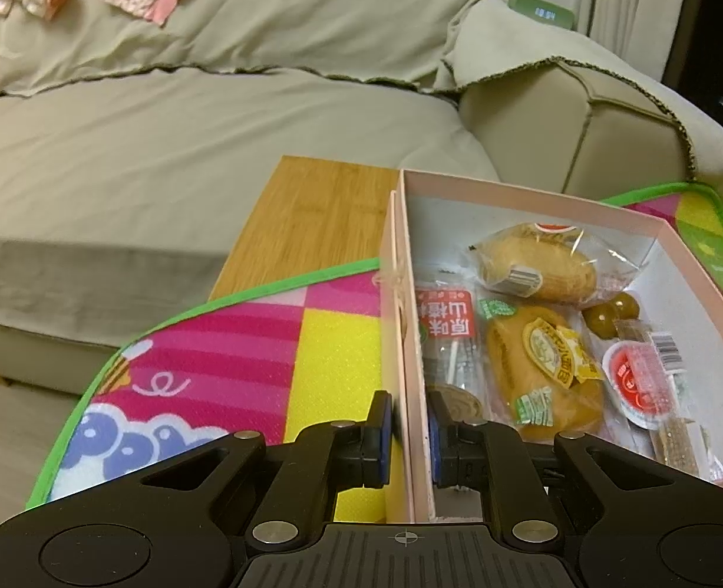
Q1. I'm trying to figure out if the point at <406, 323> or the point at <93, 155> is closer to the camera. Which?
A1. point at <406, 323>

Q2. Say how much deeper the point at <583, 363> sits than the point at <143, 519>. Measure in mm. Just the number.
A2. 129

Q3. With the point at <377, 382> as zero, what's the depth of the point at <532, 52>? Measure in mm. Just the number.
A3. 244

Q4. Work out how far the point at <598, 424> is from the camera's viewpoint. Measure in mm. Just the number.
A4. 177

